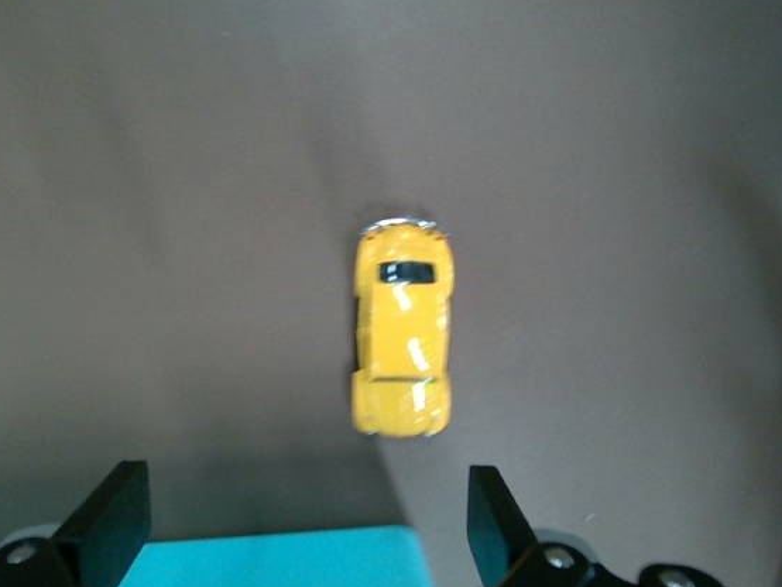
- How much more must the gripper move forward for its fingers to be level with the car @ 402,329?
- About 96 millimeters, forward only.
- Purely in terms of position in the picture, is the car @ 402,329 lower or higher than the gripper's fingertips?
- The car @ 402,329 is higher in the picture.
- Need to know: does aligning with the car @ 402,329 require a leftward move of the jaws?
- No.
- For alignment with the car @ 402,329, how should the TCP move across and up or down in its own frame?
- Move 37 millimeters right and 25 millimeters up.
